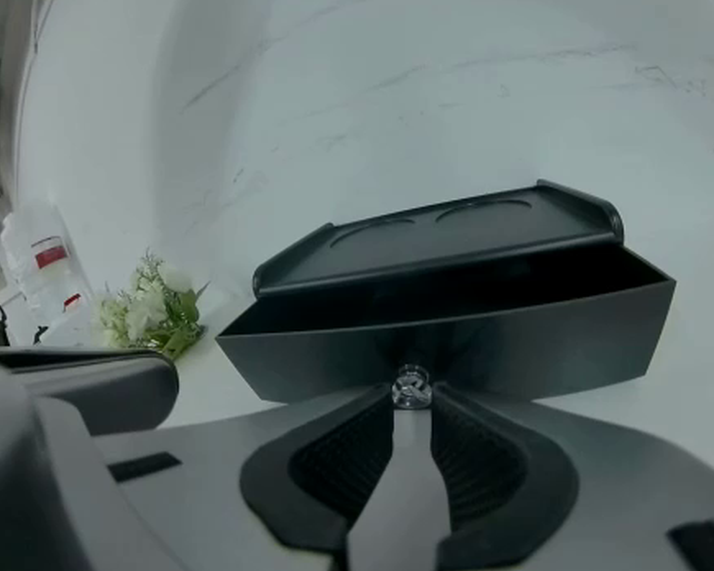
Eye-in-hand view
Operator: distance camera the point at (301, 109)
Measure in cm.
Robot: Its depth is about 23.6 cm.
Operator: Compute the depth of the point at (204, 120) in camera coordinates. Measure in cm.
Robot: 28.3 cm, roughly.
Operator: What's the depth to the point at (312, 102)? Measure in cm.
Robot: Close to 22.9 cm.
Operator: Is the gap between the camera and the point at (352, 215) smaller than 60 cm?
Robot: yep
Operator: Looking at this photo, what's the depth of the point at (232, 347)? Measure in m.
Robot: Roughly 0.153 m from the viewpoint.
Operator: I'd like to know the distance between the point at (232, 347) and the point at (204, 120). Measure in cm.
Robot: 31.7 cm or so.
